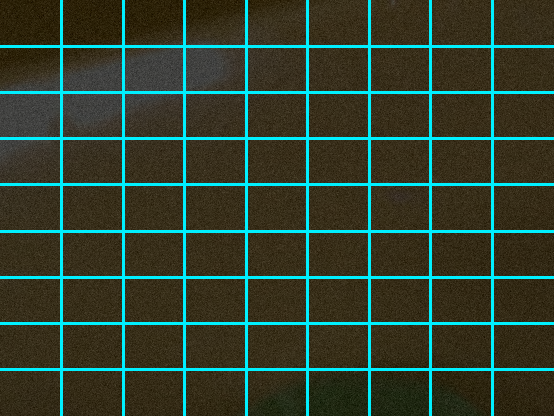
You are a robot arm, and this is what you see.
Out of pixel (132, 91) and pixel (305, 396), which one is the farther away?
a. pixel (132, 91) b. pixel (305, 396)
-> a. pixel (132, 91)
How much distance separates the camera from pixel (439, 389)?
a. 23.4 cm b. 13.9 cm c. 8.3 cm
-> b. 13.9 cm
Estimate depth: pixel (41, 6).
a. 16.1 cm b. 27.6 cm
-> a. 16.1 cm
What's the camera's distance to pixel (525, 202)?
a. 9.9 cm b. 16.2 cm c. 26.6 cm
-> b. 16.2 cm
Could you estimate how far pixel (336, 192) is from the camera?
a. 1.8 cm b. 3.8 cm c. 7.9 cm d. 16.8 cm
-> d. 16.8 cm
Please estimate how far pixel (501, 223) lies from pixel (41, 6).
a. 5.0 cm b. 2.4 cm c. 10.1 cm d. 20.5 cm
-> c. 10.1 cm
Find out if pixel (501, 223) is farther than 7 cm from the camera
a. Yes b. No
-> a. Yes
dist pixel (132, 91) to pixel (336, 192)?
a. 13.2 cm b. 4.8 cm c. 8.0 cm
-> b. 4.8 cm
